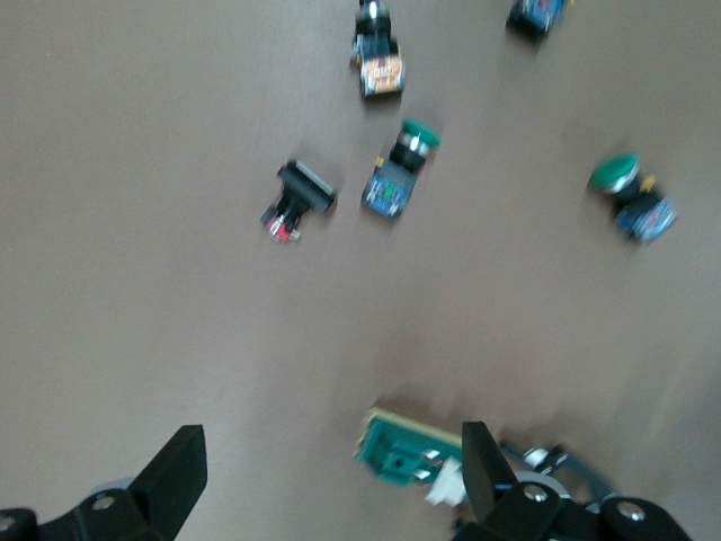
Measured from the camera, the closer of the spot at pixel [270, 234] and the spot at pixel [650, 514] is the spot at pixel [650, 514].
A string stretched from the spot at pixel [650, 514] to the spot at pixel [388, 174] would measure 0.30 m.
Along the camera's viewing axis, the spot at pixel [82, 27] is 0.35 m out.
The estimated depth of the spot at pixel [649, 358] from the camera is 0.44 m.
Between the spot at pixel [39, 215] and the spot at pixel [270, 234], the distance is 0.20 m.
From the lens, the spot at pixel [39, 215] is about 0.37 m away.
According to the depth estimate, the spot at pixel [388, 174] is 0.36 m from the camera.
